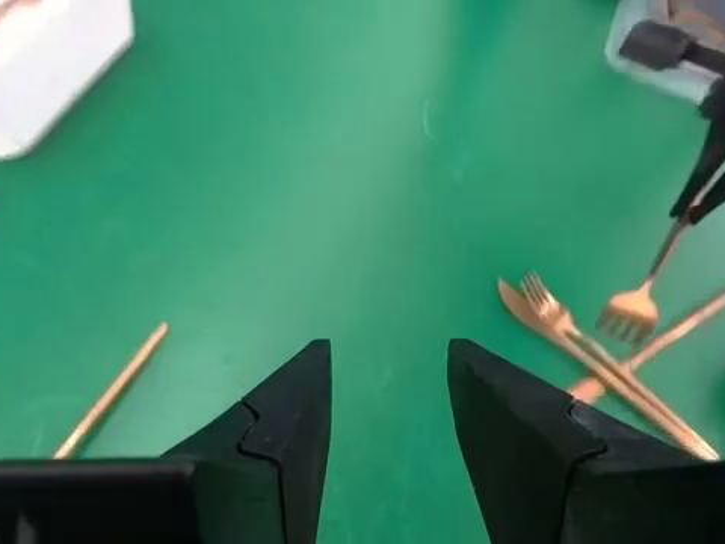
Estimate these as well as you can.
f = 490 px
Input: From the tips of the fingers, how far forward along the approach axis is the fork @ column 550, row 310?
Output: Looks like 25.7 cm.
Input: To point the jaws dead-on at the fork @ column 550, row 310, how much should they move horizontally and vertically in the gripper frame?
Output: In the gripper's frame, pointing the fingers straight at the fork @ column 550, row 310 calls for a shift of 15.0 cm to the right and 10.1 cm down.
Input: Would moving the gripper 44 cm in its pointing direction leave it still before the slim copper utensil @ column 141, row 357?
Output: No
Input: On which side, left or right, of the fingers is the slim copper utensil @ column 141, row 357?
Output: Left, judging by the image.
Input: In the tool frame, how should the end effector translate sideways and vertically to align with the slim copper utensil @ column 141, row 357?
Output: Move the gripper 14.9 cm to the left and 10.7 cm down.
